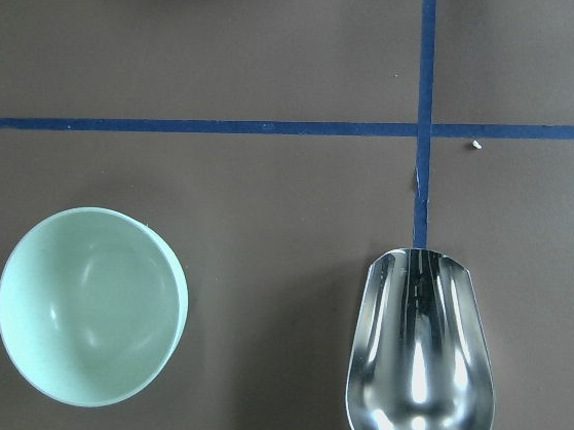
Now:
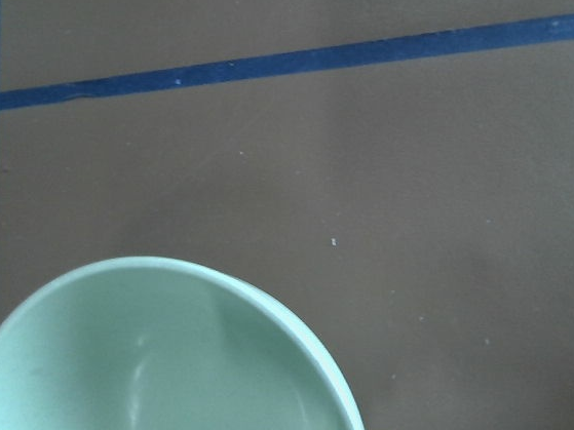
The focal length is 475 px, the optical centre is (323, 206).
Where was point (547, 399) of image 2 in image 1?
[241, 308]
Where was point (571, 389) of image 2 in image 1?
[252, 304]
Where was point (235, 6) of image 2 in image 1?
[104, 87]
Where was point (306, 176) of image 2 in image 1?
[136, 188]
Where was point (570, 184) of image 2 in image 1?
[262, 206]
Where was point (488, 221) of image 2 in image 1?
[223, 220]
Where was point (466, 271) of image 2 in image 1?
[211, 245]
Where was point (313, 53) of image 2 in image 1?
[145, 122]
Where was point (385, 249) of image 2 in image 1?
[173, 231]
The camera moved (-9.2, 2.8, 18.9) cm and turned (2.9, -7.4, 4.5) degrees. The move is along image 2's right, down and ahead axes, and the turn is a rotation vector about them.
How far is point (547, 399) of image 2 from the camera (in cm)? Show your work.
Same point in image 1: (241, 308)
Lens distortion: small
Without the rotation = (241, 308) rotated by (-2.9, 7.4, -4.5) degrees = (312, 336)
Shift in x = 312 − 547 = -235 px
Pixels from centre = 312 − 323 = -11 px
Depth = (focal length × move right − pixels from centre × move ahead) / shift = (475 × (-9.2) − (-11) × 18.9) / (-235) = (-4370 − (-207.9)) / (-235) = -4162.1 / (-235) = 17.7 cm
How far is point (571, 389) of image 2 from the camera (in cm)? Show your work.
Same point in image 1: (252, 304)
Lens distortion: small
Without the rotation = (252, 304) rotated by (-2.9, 7.4, -4.5) degrees = (322, 331)
Shift in x = 322 − 571 = -249 px
Pixels from centre = 322 − 323 = -1 px
Depth = (focal length × move right − pixels from centre × move ahead) / shift = (475 × (-9.2) − (-1) × 18.9) / (-249) = (-4370 − (-18.9)) / (-249) = -4351.1 / (-249) = 17.5 cm
